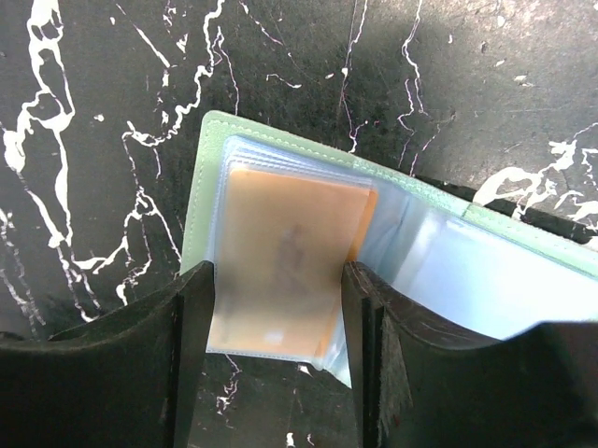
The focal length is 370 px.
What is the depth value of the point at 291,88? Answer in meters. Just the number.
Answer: 0.13
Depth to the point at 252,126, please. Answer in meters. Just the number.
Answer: 0.14
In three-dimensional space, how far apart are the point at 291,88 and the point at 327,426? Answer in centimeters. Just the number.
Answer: 17
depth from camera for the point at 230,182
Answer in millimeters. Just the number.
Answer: 127
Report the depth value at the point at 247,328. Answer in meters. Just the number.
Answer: 0.16
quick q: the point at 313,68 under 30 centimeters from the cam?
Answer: yes
